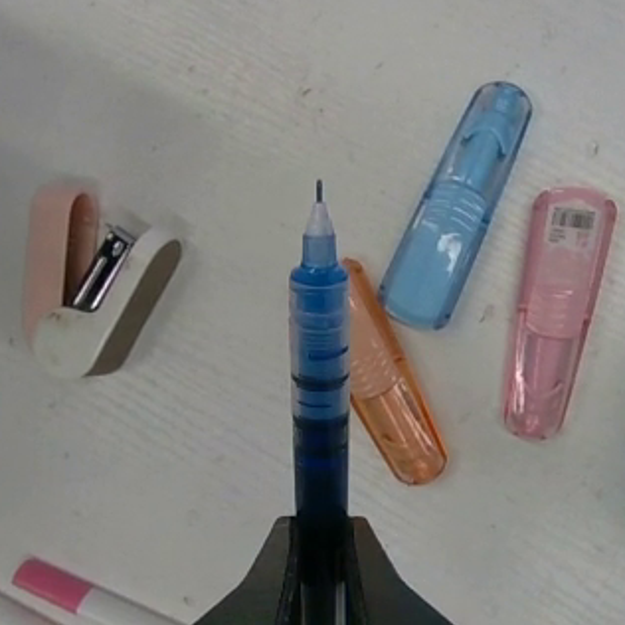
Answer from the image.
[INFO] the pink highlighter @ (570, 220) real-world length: 85mm
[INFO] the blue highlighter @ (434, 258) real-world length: 86mm
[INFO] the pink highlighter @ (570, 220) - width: 24mm
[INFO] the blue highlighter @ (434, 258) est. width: 23mm
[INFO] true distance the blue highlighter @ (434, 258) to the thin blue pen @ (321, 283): 156mm
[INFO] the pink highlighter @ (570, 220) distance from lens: 254mm
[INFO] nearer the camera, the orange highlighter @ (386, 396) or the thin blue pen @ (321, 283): the thin blue pen
